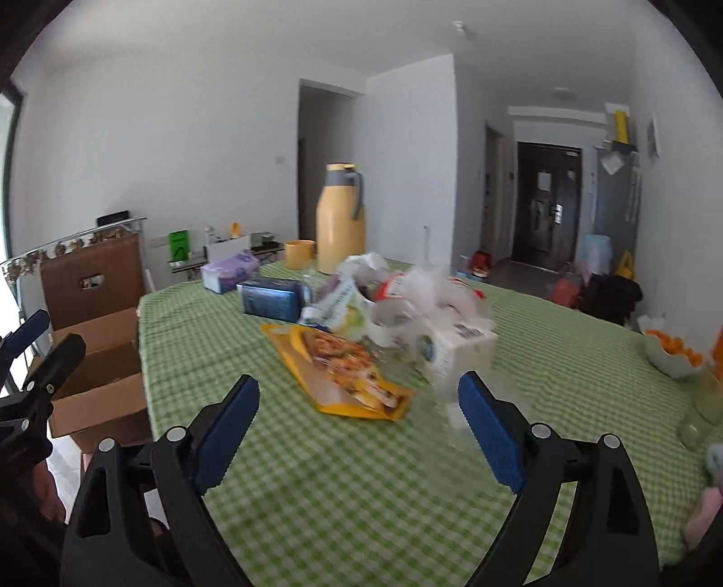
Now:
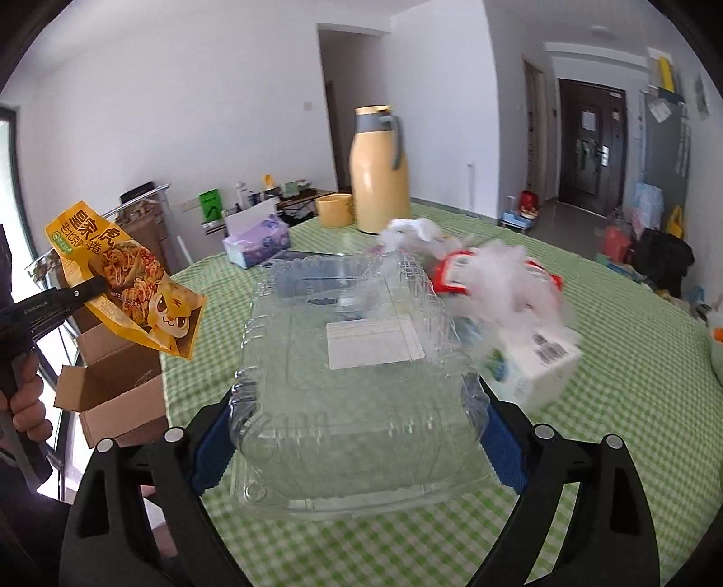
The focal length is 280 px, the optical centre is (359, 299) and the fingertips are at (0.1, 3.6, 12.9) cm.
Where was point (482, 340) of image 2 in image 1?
[414, 331]
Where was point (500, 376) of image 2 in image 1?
[431, 356]
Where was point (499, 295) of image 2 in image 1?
[425, 296]
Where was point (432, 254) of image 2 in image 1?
[379, 281]
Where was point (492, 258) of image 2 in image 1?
[421, 273]
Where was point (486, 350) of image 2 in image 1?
[418, 338]
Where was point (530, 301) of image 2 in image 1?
[452, 302]
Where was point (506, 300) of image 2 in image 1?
[431, 300]
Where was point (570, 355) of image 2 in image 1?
[485, 336]
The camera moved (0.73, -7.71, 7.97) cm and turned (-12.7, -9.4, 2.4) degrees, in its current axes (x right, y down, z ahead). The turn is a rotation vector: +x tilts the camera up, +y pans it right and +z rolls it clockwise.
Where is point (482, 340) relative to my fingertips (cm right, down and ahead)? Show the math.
In image 1: (414, 331)
Lens distortion: small
Corrected for the turn = (414, 331) rotated by (12.7, 9.4, -2.4) degrees = (464, 265)
Disparity in y = 265 - 340 = -75 px
Pixels from centre = 265 - 299 = -34 px
Depth = (focal length * move down - pixels from centre * move ahead) / disparity = (280 * (-7.71) - (-34) * 7.97) / (-75) = (-2158.8 - (-270.98)) / (-75) = -1887.82 / (-75) = 25.2 cm
Right of the camera ≈ 12.0 cm
Down from the camera ≈ 4.0 cm
From the fingertips = (right, down, depth) - fingertips = (12.0, 4.0, 25.2) - (0.1, 3.6, 12.9) = (11.9, 0.4, 12.3) cm
Would the fingertips close on that exact spot? no
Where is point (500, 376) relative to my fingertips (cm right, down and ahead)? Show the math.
In image 1: (431, 356)
Lens distortion: too large to triangulate
Depth ≈ 22.5 cm
Right of the camera ≈ 12.9 cm
Down from the camera ≈ 7.1 cm
From the fingertips = (right, down, depth) - fingertips = (12.9, 7.1, 22.5) - (0.1, 3.6, 12.9) = (12.8, 3.5, 9.6) cm
Would the fingertips close on that exact spot? no
